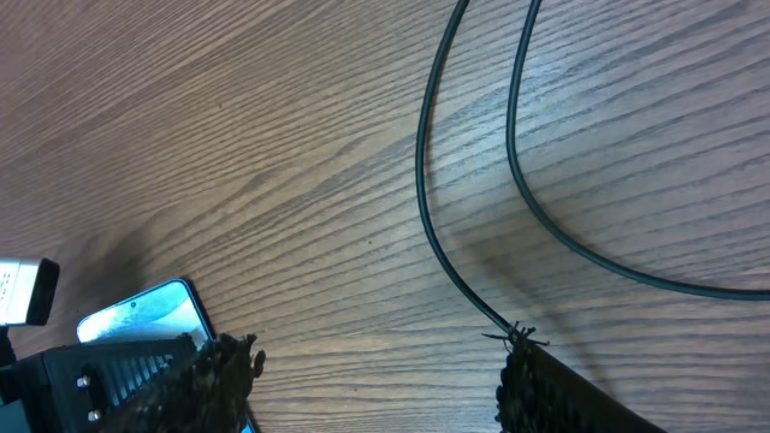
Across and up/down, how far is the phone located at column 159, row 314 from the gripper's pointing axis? 175 mm to the left, then 127 mm down
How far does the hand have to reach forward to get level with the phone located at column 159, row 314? 171 mm
